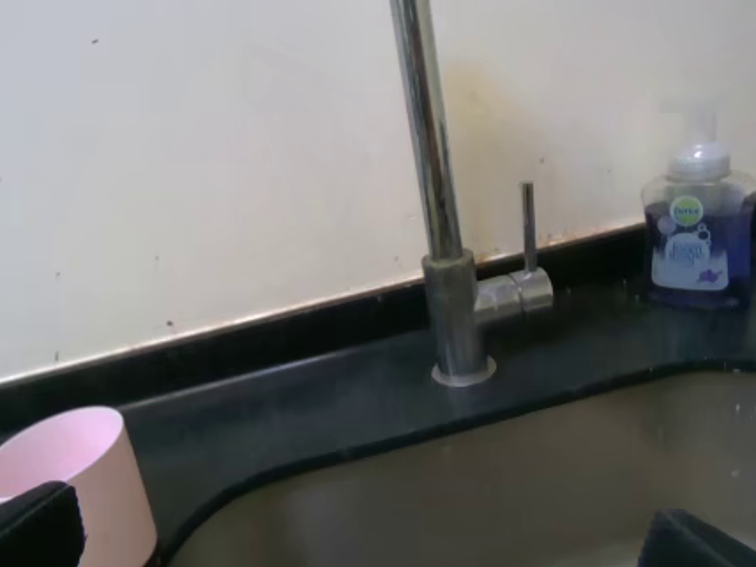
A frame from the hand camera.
If the robot was trying to centre the pink cup at (113, 513), did its aim overshoot to the left?
A) yes B) no
B)
In the camera image, which one lacks the other on its left side: the pink cup at (113, 513) or the tap at (438, 211)?
A) the tap B) the pink cup
B)
If the camera image were accidentally flipped horizontally once, which side of the gripper would the tap at (438, 211) be on, left or right?
A) left B) right
A)
